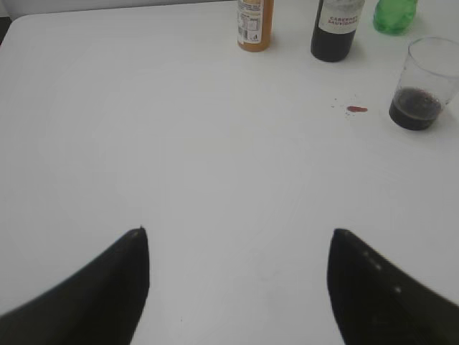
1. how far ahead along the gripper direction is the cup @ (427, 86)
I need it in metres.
0.280 metres
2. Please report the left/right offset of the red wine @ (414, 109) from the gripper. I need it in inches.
Right: 8.0 inches
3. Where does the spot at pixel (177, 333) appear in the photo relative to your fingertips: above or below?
Below
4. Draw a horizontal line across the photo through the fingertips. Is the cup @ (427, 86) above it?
Yes
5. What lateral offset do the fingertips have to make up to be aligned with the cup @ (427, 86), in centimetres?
Right: 20.4 centimetres
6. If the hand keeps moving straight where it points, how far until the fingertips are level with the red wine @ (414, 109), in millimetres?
298 millimetres
